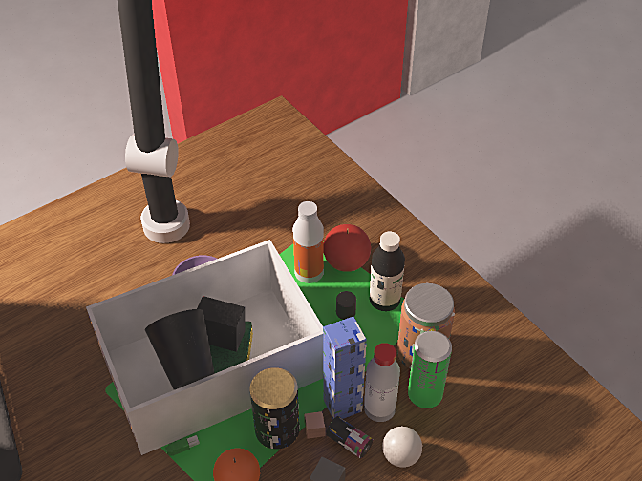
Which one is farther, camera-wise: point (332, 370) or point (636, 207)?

point (636, 207)

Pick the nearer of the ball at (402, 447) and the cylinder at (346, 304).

the ball

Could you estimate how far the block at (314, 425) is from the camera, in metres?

1.24 metres

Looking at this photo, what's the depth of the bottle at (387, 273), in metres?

1.34 metres

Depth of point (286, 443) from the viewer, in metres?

1.24 metres

